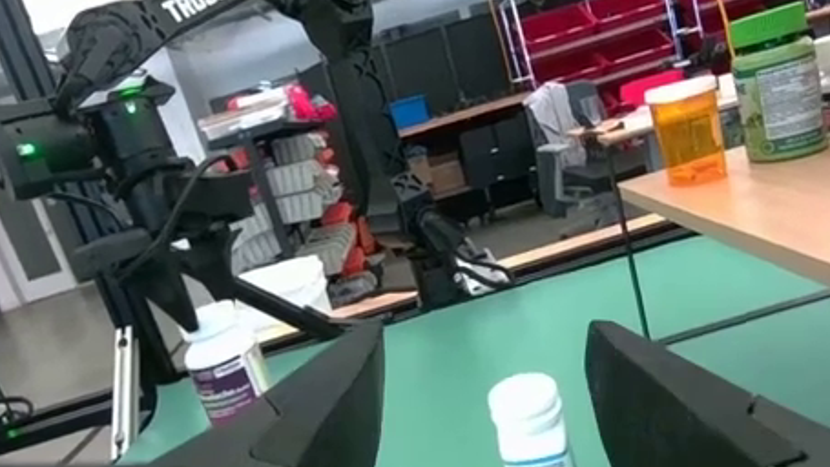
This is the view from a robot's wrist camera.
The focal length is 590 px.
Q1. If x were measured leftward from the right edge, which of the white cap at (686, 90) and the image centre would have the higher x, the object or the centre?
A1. The centre.

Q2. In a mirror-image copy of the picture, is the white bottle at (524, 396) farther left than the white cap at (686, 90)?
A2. No.

